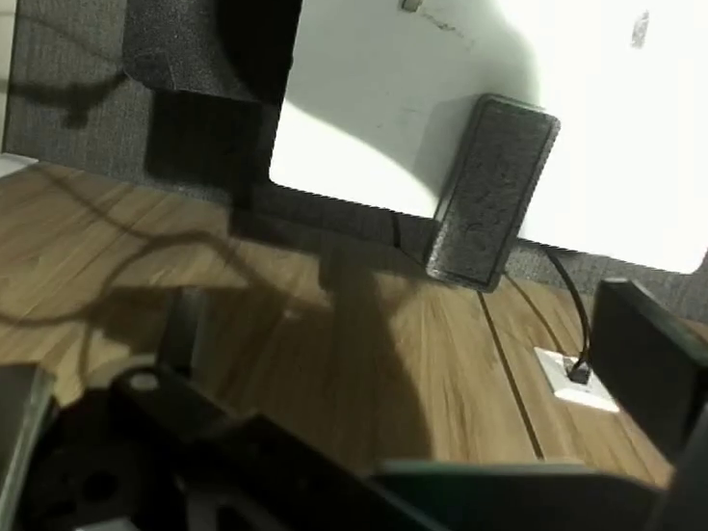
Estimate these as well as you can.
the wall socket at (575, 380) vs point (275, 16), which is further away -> the wall socket at (575, 380)
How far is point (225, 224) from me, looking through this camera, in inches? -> 54.1 in from the camera.
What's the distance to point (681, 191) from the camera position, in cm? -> About 49.4 cm from the camera.
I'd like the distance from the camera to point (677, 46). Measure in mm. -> Estimated at 470 mm.
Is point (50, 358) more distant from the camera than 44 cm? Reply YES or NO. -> YES.
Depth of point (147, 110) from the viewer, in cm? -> 147.7 cm, roughly.
